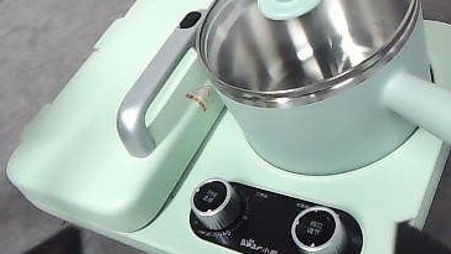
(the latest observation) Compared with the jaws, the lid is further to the right in the image.
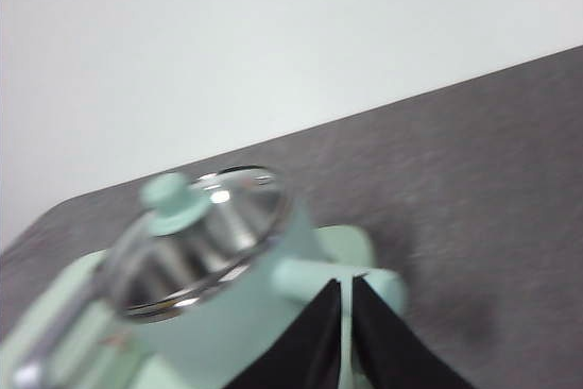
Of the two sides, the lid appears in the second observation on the left.
